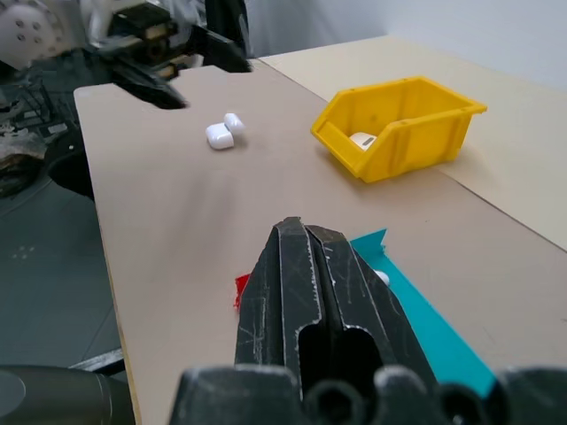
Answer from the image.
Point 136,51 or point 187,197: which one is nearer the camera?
point 136,51

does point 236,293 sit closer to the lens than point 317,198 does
yep

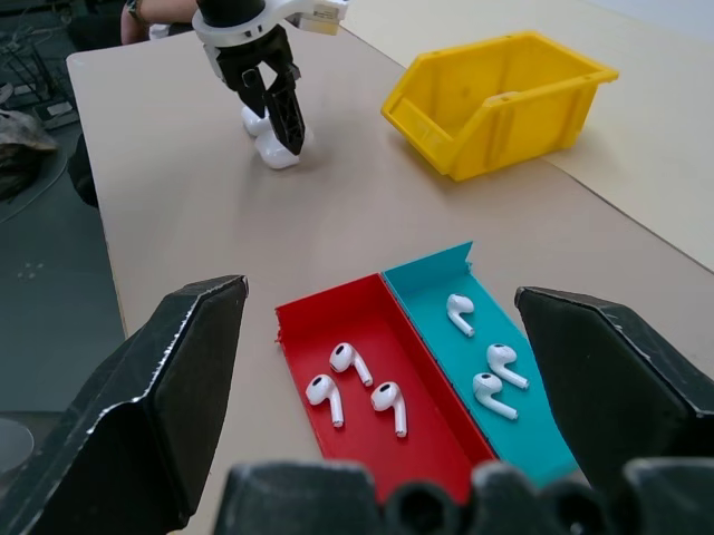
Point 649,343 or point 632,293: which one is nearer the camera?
point 649,343

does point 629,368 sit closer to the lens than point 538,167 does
yep

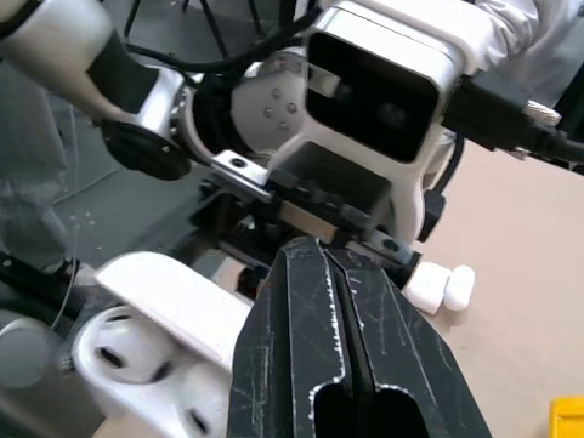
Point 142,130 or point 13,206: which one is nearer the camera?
point 142,130

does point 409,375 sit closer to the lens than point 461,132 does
yep

